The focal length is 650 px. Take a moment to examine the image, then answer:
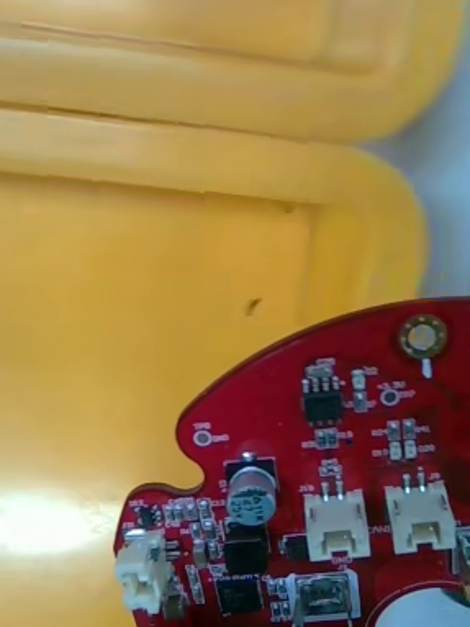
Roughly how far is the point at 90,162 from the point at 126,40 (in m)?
0.07

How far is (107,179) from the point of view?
6.36 inches

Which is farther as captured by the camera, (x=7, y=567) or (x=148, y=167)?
(x=7, y=567)

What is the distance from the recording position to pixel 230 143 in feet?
0.52

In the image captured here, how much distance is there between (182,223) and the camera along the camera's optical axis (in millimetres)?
230

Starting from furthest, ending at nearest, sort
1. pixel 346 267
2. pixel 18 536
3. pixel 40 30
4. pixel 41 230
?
pixel 18 536 > pixel 41 230 > pixel 40 30 > pixel 346 267

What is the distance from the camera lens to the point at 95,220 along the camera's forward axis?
0.750 ft

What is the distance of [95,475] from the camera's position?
26.2 centimetres

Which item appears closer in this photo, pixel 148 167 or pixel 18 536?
pixel 148 167

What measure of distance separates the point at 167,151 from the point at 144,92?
1.4 centimetres

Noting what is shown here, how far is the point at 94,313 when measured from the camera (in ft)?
0.79

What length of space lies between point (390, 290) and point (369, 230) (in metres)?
0.02

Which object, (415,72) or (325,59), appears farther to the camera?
(325,59)

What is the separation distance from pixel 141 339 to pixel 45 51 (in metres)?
0.11

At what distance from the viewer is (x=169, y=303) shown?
23.9 centimetres

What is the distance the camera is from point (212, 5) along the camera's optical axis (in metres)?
0.21

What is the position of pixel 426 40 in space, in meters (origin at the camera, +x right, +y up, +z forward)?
(0.044, 0.063, 0.150)

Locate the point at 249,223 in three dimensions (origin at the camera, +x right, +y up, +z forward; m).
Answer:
(0.005, 0.031, 0.231)

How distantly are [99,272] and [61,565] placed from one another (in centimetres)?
13.4

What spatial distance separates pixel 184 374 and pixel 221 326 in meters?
0.02

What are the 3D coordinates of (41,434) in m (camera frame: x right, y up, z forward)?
(-0.076, -0.048, 0.255)

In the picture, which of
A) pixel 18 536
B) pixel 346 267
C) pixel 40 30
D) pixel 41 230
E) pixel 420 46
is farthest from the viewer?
pixel 18 536

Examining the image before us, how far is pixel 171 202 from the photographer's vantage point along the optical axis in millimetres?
227
